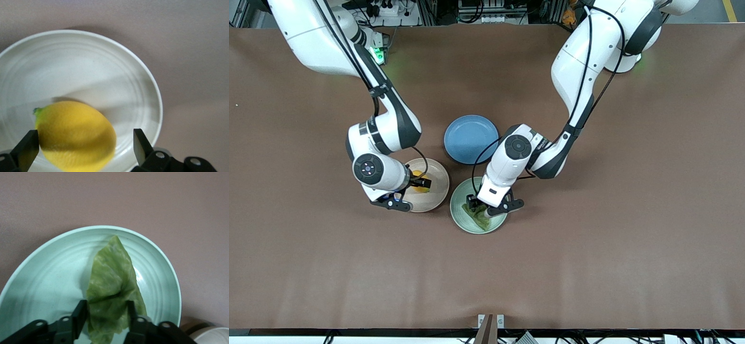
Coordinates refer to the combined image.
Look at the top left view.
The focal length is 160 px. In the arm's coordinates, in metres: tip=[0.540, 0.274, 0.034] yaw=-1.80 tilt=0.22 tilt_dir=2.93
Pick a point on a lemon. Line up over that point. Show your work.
Lemon: at (75, 134)
Where the gripper would land: (86, 131)
Offset right in the image ~ -0.009 m
Offset up in the image ~ 0.011 m
Image right, in the arm's axes = (cos(yaw), sin(yaw)) = (cos(-1.80), sin(-1.80)) = (-0.227, -0.974)
Image up, in the arm's axes = (-sin(yaw), cos(yaw)) = (0.974, -0.227)
Move = offset right * image right + offset up * image up = -0.009 * (-0.227, -0.974) + 0.011 * (0.974, -0.227) = (0.013, 0.006) m
New position = tip + move = (0.540, 0.274) + (0.013, 0.006) = (0.553, 0.280) m
Distance to move = sqrt(0.013**2 + 0.006**2) = 0.014 m
Lined up before moving (within 0.02 m)? 0.014 < 0.02, so yes
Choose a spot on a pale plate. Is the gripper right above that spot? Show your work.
Pale plate: at (87, 59)
Where the gripper would land: (86, 131)
Offset right in the image ~ 0.001 m
Offset up in the image ~ 0.066 m
Image right, in the arm's axes = (cos(yaw), sin(yaw)) = (cos(-1.80), sin(-1.80)) = (-0.227, -0.974)
Image up, in the arm's axes = (-sin(yaw), cos(yaw)) = (0.974, -0.227)
Move = offset right * image right + offset up * image up = 0.001 * (-0.227, -0.974) + 0.066 * (0.974, -0.227) = (0.064, -0.016) m
New position = tip + move = (0.540, 0.274) + (0.064, -0.016) = (0.604, 0.258) m
Distance to move = sqrt(0.064**2 + (-0.016)**2) = 0.066 m
Lined up (within 0.02 m)? 0.066 >= 0.02, so no
